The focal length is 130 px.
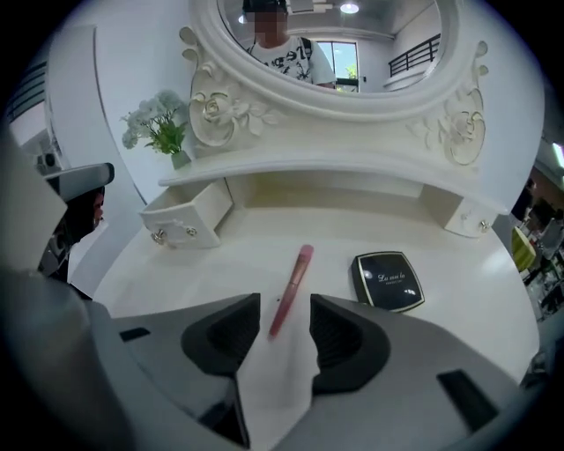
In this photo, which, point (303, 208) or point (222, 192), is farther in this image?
point (303, 208)

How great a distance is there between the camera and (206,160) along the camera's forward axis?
24.9 centimetres

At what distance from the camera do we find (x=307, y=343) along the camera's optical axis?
0.10 metres

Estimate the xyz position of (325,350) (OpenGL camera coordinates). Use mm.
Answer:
(29, -83, -70)

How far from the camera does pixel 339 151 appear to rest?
0.19m

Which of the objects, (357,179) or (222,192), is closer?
(222,192)

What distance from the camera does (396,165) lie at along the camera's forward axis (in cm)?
13.1

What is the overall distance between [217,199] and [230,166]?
0.06 metres

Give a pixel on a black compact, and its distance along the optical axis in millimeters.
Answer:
(388, 281), 102 millimeters

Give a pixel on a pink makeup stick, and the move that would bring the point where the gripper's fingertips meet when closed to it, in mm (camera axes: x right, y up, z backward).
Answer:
(291, 288), offset (15, -9, -26)

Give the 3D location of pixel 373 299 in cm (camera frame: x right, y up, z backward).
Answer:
(7.8, -6.1, -9.5)

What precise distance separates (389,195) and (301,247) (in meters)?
0.23

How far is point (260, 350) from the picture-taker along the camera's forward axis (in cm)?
9.4

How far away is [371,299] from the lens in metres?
0.10

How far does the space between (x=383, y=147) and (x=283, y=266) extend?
27.2 centimetres

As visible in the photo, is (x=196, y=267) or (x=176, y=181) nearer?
(x=196, y=267)

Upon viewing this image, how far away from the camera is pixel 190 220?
0.481 feet

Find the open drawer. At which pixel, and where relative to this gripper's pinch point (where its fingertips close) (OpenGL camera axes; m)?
[187, 218], offset (-0.112, 0.067, -0.037)

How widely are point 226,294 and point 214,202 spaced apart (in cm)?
13.3

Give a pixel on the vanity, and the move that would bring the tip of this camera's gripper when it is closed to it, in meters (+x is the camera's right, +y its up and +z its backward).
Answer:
[221,274], offset (-0.070, -0.004, -0.047)

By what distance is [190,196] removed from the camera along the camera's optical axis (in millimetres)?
237
